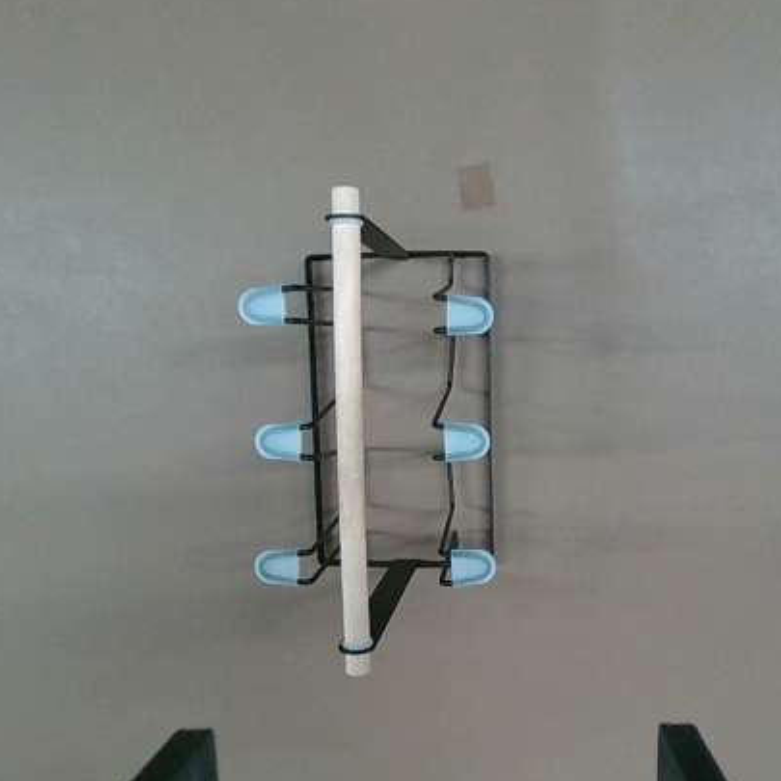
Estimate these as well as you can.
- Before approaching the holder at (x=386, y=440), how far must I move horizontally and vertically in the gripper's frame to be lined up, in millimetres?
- left by 66mm / up by 40mm
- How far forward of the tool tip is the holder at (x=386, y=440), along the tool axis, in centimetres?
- 39.7cm
